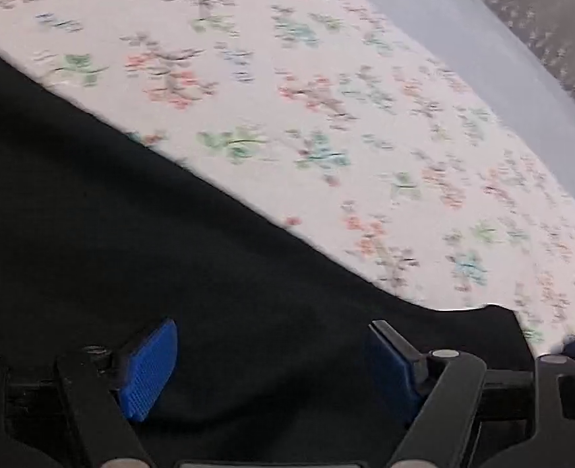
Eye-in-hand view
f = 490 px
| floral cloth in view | Yes. |
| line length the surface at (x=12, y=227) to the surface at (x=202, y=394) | 3.1 inches. |
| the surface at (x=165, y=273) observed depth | 6.0 inches. |
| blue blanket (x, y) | Blue blanket not visible. |
